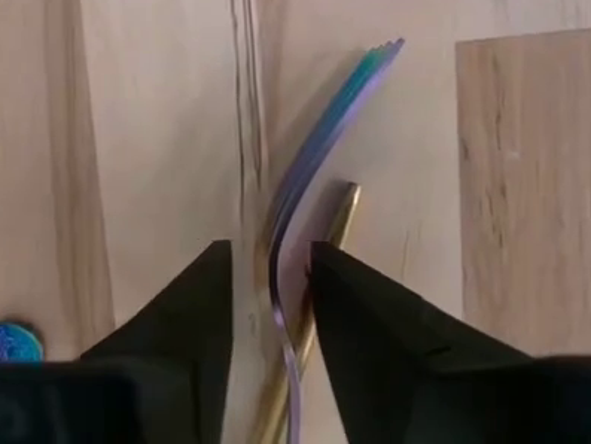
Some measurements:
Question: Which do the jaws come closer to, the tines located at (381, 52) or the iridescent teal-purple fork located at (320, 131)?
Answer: iridescent teal-purple fork

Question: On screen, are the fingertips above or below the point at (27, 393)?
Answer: above

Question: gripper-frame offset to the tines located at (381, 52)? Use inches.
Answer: 0.9 to the right, 1.7 up, 0.6 forward

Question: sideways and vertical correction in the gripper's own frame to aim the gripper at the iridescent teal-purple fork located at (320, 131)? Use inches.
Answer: 0.4 to the right, 1.0 up

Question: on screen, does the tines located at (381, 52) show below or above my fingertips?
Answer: above

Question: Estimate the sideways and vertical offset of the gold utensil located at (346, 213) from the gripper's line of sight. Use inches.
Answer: 0.6 to the right, 0.3 up

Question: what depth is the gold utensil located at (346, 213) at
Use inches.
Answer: 4.4

